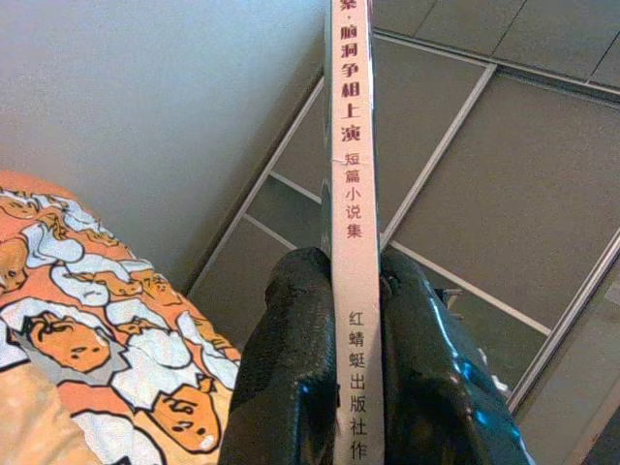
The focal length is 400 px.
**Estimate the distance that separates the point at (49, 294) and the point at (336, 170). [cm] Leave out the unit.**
74.3

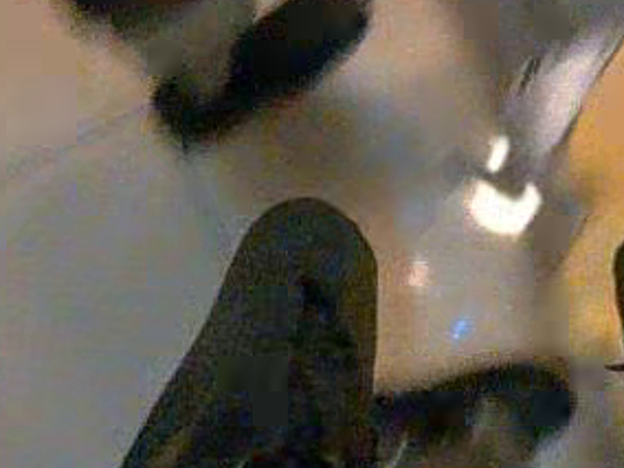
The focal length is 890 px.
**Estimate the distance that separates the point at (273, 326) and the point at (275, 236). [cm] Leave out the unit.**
1.5

